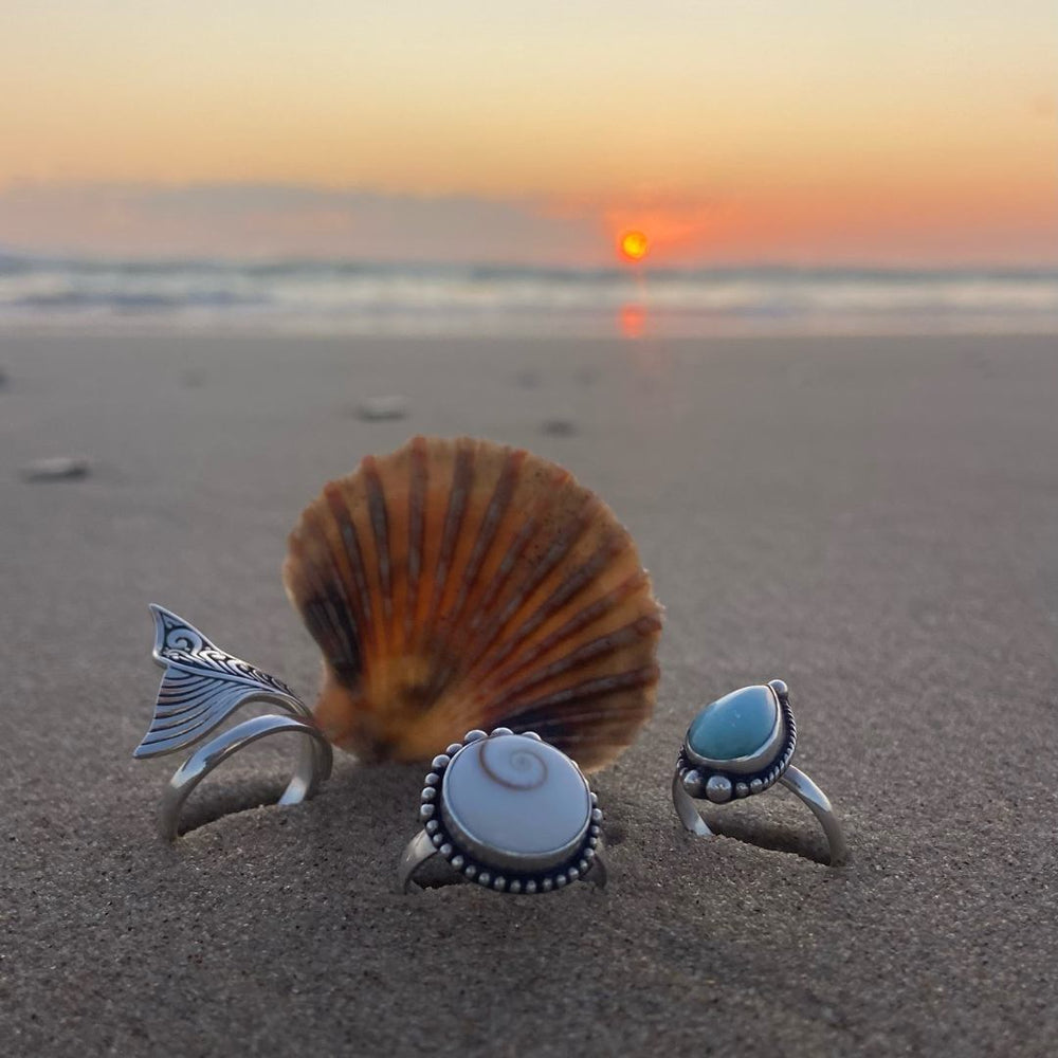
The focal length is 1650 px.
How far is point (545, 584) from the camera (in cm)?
21.9
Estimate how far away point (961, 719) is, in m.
0.258
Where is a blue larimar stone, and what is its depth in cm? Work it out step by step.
Pixel: (734, 724)
Edges: (692, 749), (774, 700)
Span in the image = sqrt((774 - 692)^2 + (749 - 700)^2) = 96 px
Real span: about 1.1 cm
Distance from the camera = focal length * real span / span in the image = 1650 * 1.1 / 96 = 18.9 cm
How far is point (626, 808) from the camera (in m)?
0.219
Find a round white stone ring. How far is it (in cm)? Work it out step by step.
Pixel: (508, 817)
Edges: (421, 800), (601, 832)
Span in the image = sqrt((601 - 421)^2 + (832 - 800)^2) = 183 px
Real span: about 2.0 cm
Distance from the camera = focal length * real span / span in the image = 1650 * 2.0 / 183 = 18.0 cm
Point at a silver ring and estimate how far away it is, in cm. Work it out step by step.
Pixel: (208, 707)
Edges: (153, 656), (310, 796)
Span in the image = sqrt((310 - 153)^2 + (796 - 656)^2) = 210 px
Real span: about 2.6 cm
Distance from the camera = focal length * real span / span in the image = 1650 * 2.6 / 210 = 20.4 cm
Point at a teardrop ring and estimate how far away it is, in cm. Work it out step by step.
Pixel: (746, 760)
Edges: (691, 722), (847, 853)
Span in the image = sqrt((847 - 691)^2 + (853 - 722)^2) = 204 px
Real span: about 2.4 cm
Distance from the camera = focal length * real span / span in the image = 1650 * 2.4 / 204 = 19.4 cm
